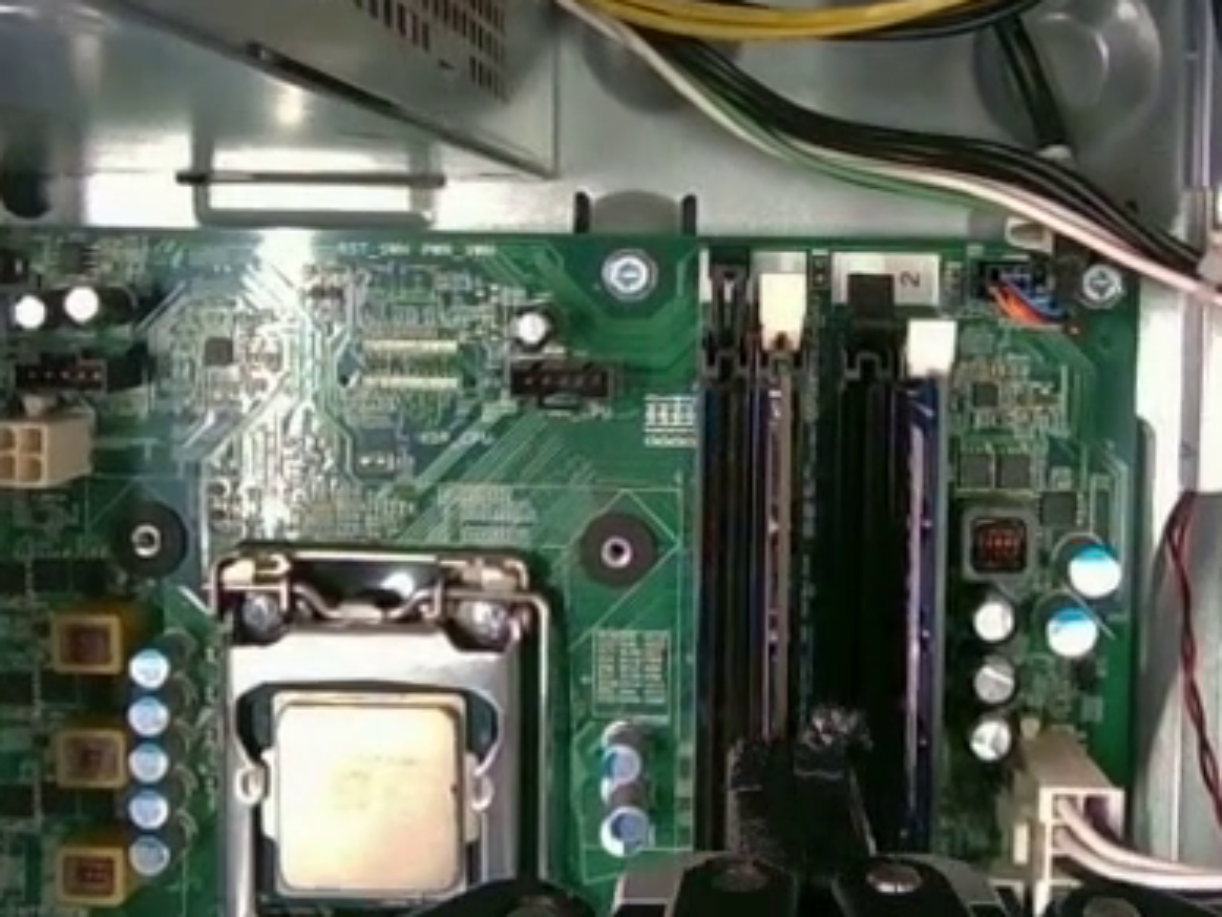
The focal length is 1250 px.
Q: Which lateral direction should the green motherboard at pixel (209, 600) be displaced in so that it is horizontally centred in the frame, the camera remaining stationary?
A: Right.
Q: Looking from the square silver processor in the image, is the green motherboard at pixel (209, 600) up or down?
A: Up.
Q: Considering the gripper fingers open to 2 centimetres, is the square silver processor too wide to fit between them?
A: Yep.
